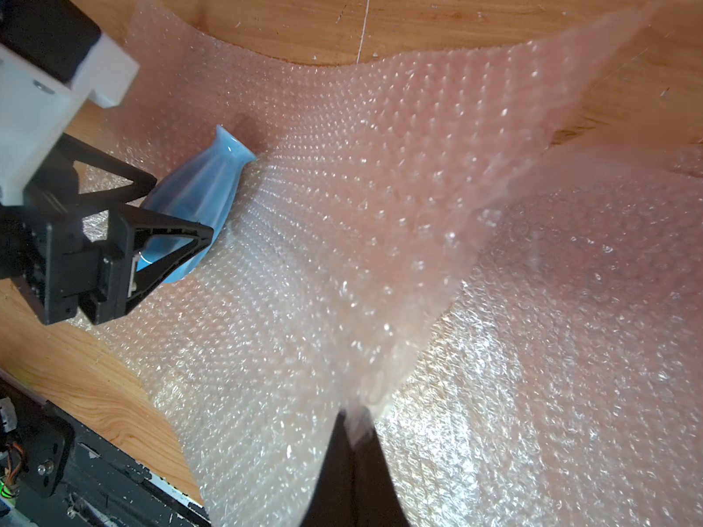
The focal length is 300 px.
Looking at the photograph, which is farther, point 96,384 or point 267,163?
point 96,384

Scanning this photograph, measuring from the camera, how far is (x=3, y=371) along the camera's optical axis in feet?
1.142

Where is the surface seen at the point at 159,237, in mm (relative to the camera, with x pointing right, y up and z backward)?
(-136, 17, -210)

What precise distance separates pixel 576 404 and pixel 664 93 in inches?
8.05

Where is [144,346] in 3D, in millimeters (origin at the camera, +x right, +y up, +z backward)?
(-203, -76, -294)

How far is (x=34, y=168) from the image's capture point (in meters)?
0.160

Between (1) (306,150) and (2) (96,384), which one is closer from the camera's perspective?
(1) (306,150)

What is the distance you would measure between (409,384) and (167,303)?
0.236 meters

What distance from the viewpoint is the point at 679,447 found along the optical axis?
0.601ft

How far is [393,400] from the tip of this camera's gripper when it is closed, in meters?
0.147

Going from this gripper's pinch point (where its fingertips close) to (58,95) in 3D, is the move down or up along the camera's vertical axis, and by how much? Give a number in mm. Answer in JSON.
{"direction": "up", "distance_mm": 130}

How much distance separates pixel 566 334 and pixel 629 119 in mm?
145

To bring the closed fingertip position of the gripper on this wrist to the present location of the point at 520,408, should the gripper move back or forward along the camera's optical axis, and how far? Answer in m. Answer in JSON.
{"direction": "forward", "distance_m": 0.111}

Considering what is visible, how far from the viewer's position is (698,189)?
0.612 feet

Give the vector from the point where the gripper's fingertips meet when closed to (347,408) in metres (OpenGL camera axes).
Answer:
(-0.004, -0.049, -0.120)

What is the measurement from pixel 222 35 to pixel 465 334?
13.31 inches

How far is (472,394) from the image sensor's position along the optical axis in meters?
0.217

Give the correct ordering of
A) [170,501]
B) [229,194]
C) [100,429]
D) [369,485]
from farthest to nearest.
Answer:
[100,429]
[170,501]
[229,194]
[369,485]

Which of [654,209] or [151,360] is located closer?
[654,209]

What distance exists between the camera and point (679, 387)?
0.605ft

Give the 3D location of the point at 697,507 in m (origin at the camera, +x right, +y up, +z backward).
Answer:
(0.210, -0.138, -0.180)

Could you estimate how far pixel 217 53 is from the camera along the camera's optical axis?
286mm

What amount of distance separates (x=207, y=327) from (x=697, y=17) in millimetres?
427

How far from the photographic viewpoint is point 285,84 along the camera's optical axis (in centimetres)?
26.6

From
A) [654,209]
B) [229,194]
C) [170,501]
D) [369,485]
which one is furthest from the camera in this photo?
[170,501]

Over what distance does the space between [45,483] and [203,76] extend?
1.405 ft

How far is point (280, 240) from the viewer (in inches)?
9.72
